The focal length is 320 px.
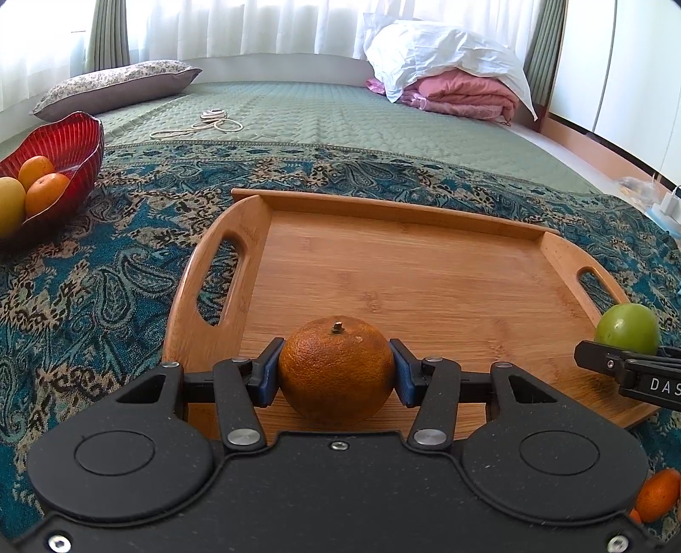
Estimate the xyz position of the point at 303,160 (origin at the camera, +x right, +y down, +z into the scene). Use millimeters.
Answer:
(-49, -152, 429)

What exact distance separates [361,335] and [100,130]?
0.380m

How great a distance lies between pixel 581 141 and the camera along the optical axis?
3.432 feet

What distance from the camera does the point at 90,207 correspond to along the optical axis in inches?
11.31

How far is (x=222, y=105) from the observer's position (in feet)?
2.580

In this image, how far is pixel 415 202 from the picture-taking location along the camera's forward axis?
36.8 centimetres

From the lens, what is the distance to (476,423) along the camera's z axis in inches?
5.76

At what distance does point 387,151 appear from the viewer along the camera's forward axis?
529 millimetres

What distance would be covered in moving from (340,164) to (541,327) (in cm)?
31.5

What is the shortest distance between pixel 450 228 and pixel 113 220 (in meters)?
0.355

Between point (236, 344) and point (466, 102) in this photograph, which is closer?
point (236, 344)

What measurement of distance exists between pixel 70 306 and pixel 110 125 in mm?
751

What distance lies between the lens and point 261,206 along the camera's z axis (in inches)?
11.08

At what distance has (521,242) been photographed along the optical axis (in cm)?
31.8

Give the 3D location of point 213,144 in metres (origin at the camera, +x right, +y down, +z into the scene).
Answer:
(-0.202, -0.198, 0.459)

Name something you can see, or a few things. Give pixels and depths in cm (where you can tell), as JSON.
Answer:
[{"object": "wooden tray", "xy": [383, 263], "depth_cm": 25.5}, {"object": "red glass bowl", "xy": [81, 132]}, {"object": "small orange fruit", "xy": [656, 495]}]

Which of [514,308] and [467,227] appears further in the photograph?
[467,227]

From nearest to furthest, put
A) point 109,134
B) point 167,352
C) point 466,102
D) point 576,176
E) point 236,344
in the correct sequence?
point 167,352
point 236,344
point 109,134
point 576,176
point 466,102
